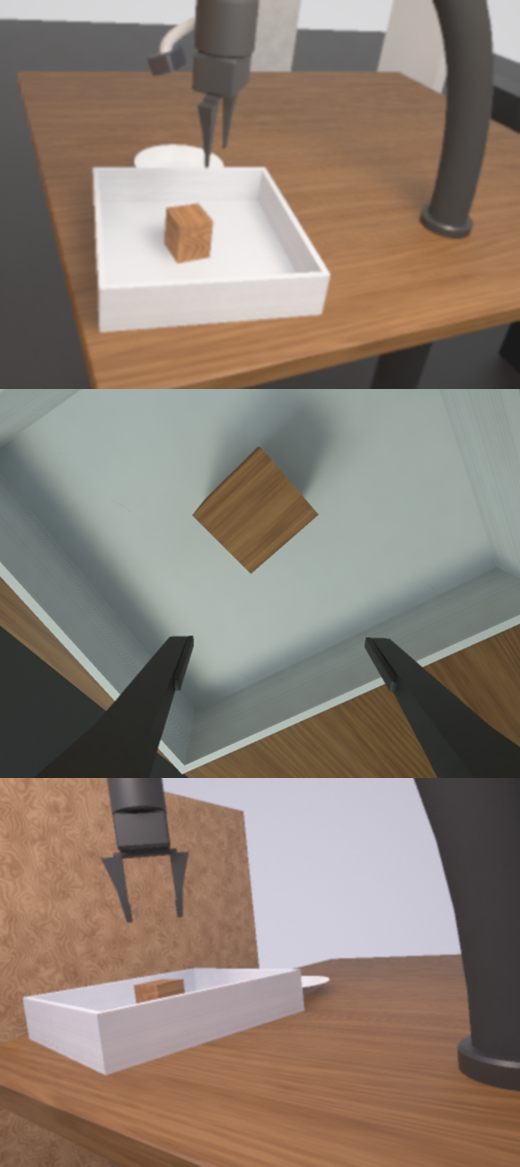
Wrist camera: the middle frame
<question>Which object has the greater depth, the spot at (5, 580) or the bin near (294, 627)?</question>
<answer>That's the bin near (294, 627).</answer>
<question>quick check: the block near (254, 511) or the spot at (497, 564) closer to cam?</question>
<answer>I'd say the block near (254, 511).</answer>
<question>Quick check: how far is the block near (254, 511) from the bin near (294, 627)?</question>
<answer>0.134 metres</answer>
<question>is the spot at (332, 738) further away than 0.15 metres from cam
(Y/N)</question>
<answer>Y</answer>
